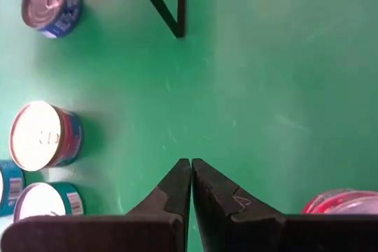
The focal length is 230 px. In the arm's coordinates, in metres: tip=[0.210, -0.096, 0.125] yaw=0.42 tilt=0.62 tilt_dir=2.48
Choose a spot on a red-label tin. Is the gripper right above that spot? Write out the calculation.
Red-label tin: pixel (346, 203)
Spot straight below the gripper: (222, 170)
Gap right in the image ≈ 0.088 m
Gap up in the image ≈ -0.024 m
Image right, in the arm's axes = (cos(yaw), sin(yaw)) = (cos(0.42), sin(0.42)) = (0.913, 0.408)
Image up, in the arm's axes = (-sin(yaw), cos(yaw)) = (-0.408, 0.913)
Move = gap right * image right + gap up * image up = 0.088 * (0.913, 0.408) + (-0.024) * (-0.408, 0.913) = (0.090, 0.014) m
Goal = tip + move = (0.210, -0.096) + (0.090, 0.014) = (0.300, -0.082) m
Distance to move = sqrt(0.090^2 + 0.014^2) = 0.091 m
Lined up (within 0.02 m)? 0.091 >= 0.02, so no
